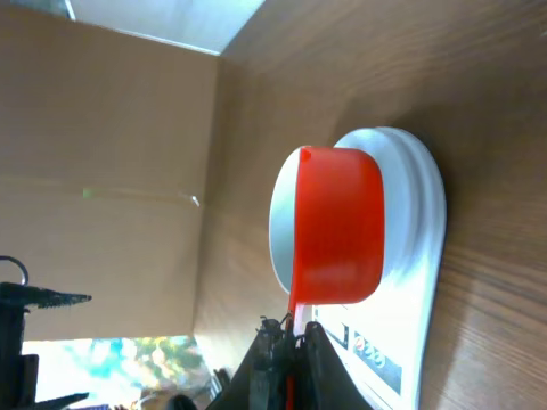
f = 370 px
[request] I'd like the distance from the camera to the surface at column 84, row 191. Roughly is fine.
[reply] approximately 99 cm
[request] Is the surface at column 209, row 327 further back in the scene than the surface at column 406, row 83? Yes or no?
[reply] yes
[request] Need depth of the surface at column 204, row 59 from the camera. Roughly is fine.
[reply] approximately 107 cm
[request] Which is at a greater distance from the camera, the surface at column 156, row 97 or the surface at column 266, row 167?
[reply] the surface at column 156, row 97
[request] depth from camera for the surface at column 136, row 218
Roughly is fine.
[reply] approximately 104 cm
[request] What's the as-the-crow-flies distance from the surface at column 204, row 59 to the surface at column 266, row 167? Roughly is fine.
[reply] approximately 60 cm
